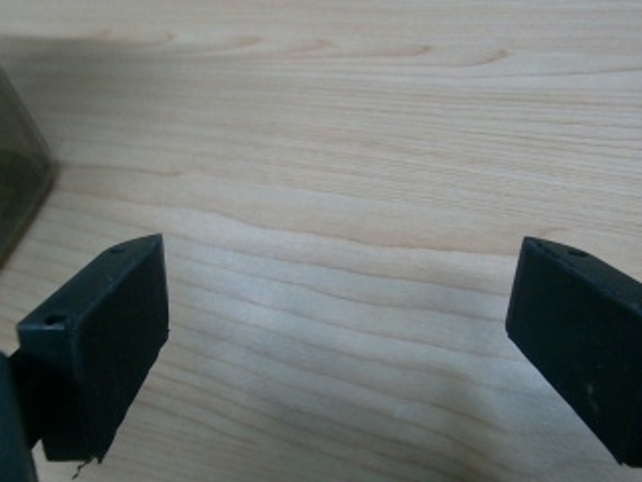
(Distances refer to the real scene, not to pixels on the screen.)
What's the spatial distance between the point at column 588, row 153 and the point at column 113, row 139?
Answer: 18.8cm.
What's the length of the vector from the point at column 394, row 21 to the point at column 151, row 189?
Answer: 14.7cm.
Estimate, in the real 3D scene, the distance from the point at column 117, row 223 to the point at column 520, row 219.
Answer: 14.1cm.
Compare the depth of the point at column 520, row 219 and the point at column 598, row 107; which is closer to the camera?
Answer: The point at column 520, row 219.
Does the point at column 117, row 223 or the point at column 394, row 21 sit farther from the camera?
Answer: The point at column 394, row 21.
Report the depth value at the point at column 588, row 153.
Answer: 16.1cm.
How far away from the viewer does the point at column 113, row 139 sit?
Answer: 18.4cm.
